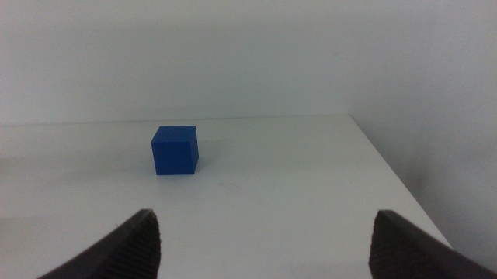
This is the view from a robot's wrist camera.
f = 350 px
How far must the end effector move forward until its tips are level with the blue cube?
32.4 cm
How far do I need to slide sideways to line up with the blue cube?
10.2 cm to the left
